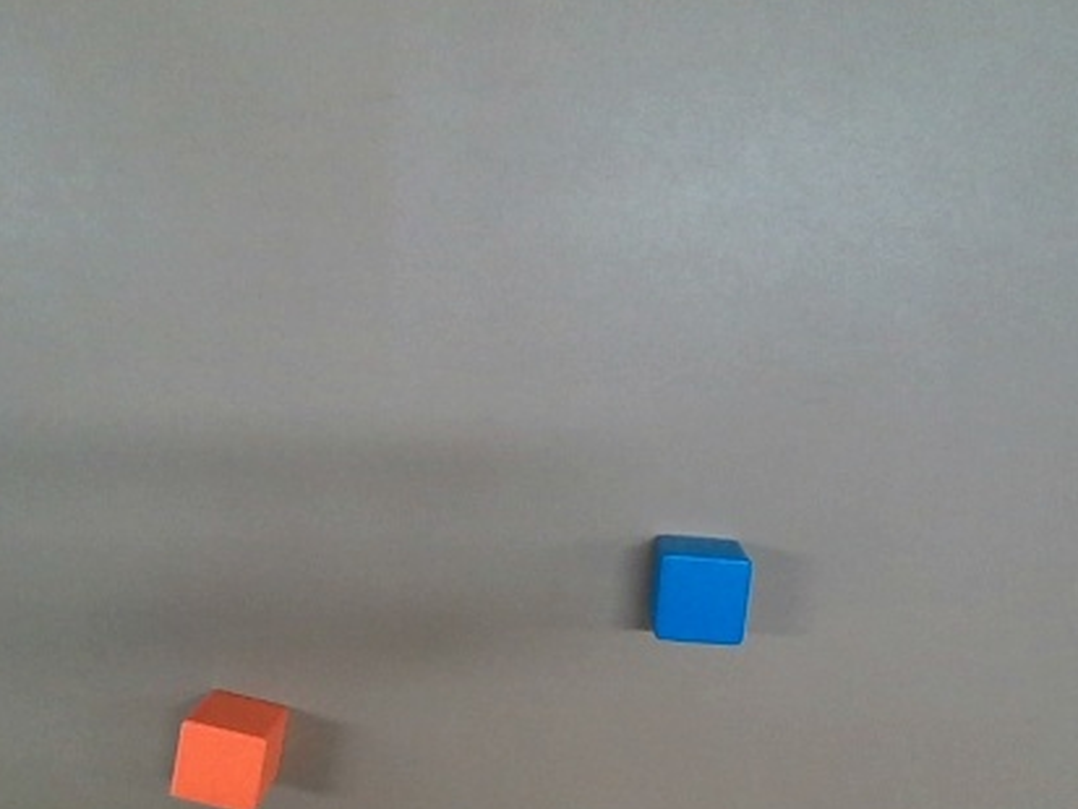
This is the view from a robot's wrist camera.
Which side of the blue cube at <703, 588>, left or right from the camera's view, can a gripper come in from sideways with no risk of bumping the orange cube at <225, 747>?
Right

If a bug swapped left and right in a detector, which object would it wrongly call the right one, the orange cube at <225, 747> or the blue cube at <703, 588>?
The orange cube

